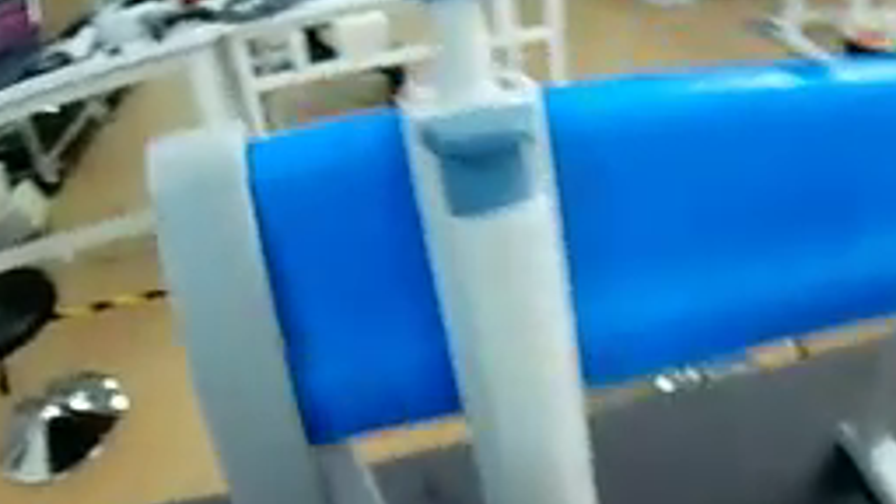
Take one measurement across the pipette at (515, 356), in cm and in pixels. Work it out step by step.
True span ≈ 2.2 cm
Opposite edges: (456, 365), (574, 348)
Span in pixels = √((574 − 456)² + (365 − 348)²) = 119 px
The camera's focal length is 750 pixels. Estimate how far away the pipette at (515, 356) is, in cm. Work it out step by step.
Distance = focal length × true span / span in pixels = 750 × 2.2 / 119 = 13.9 cm
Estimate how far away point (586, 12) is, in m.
3.739
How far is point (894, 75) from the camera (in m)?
0.165
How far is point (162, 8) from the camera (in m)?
1.421
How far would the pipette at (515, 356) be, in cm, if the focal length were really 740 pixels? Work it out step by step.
Distance = focal length × true span / span in pixels = 740 × 2.2 / 119 = 13.7 cm
